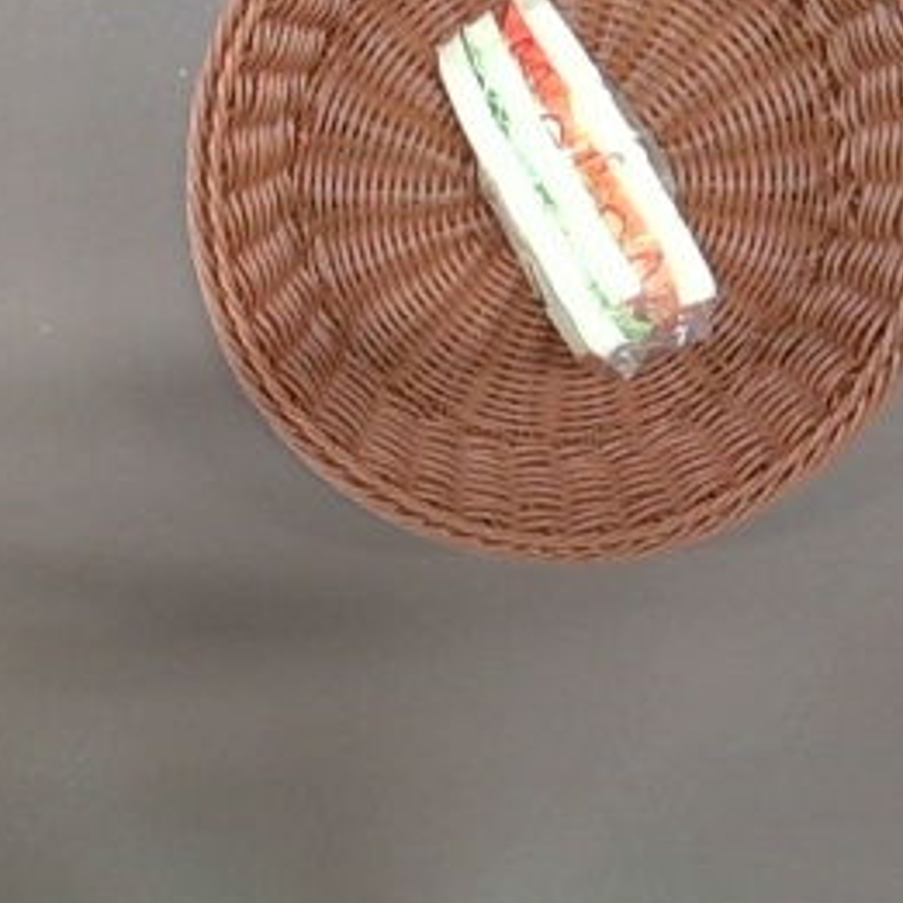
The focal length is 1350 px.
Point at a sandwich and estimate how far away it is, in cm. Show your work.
Position in the image: (576, 178)
Opposite edges: (502, 219), (642, 144)
Span in pixels = sqrt((642 - 502)**2 + (219 - 144)**2) = 159 px
True span ~ 5.4 cm
Depth = focal length * true span / span in pixels = 1350 * 5.4 / 159 = 45.8 cm
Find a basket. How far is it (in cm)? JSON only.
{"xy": [333, 292], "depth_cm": 56.5}
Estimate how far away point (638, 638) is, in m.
0.629
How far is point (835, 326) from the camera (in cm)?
53.9
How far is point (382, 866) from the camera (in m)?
0.683
